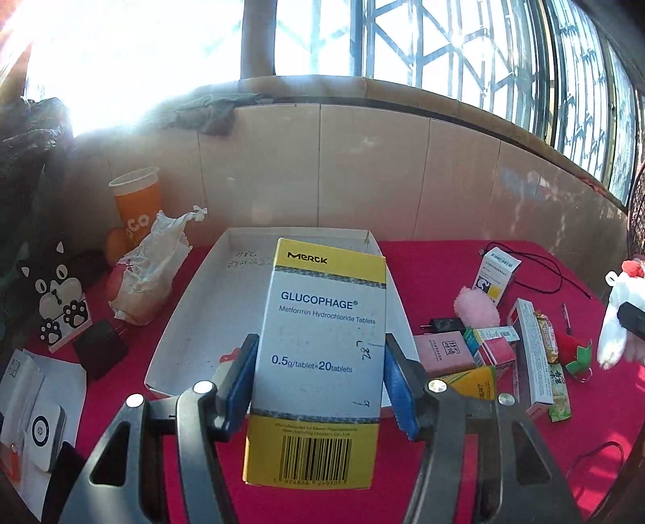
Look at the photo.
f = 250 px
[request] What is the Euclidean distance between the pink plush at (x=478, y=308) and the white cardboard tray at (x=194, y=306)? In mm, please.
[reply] 354
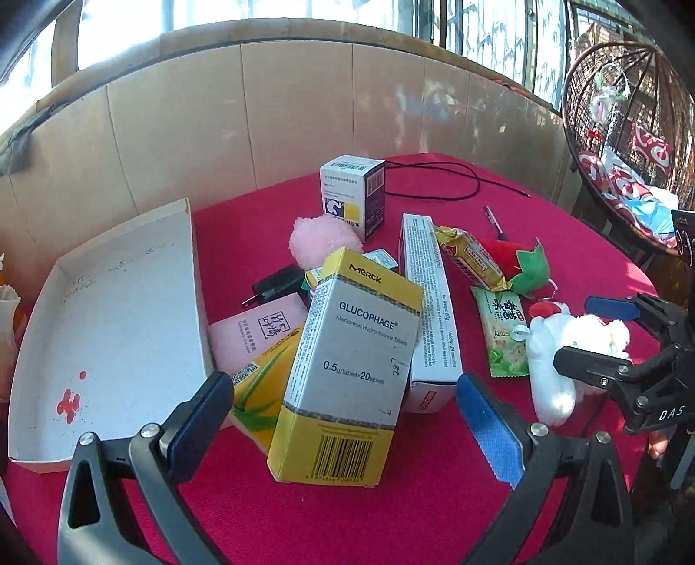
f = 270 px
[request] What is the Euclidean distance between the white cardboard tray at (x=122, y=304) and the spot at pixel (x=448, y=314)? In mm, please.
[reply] 308
